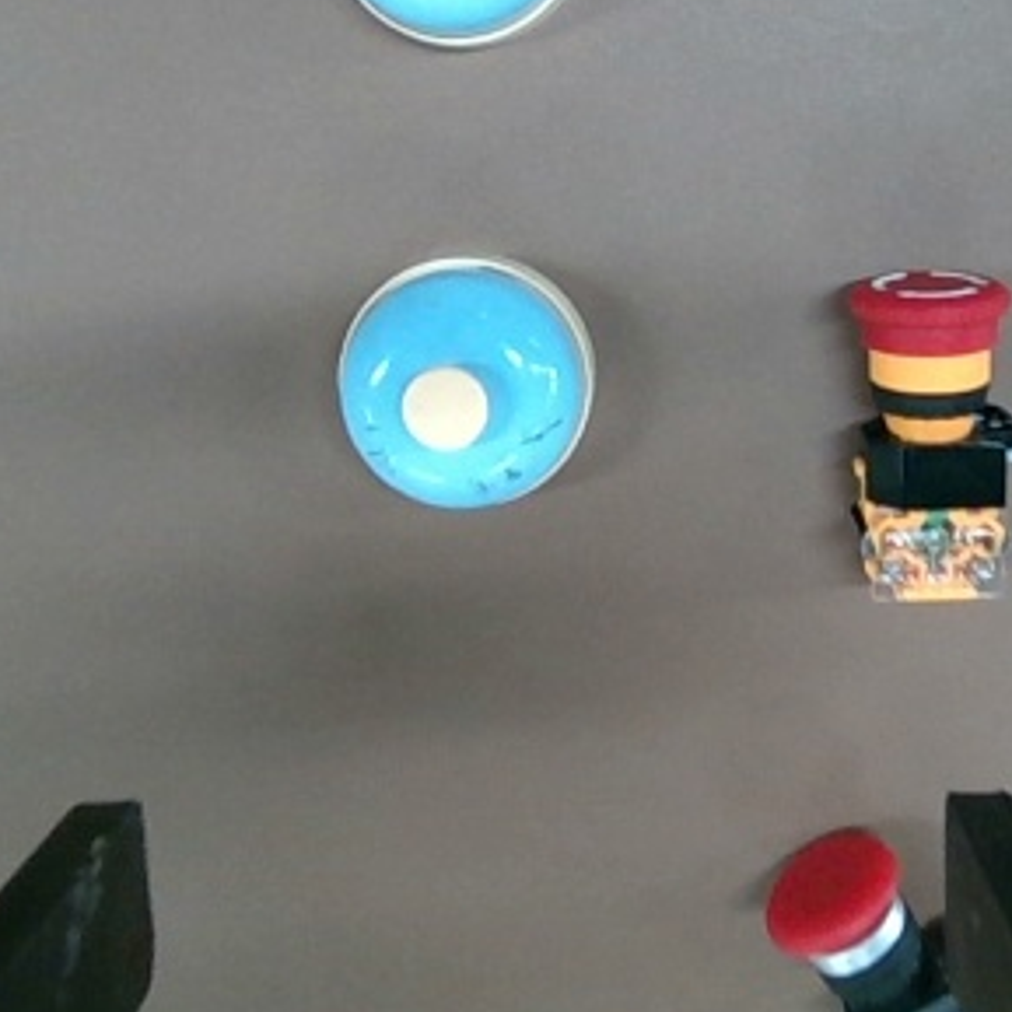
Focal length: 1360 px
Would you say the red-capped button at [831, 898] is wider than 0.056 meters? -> No.
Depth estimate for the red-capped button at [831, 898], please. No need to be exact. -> About 35 centimeters.
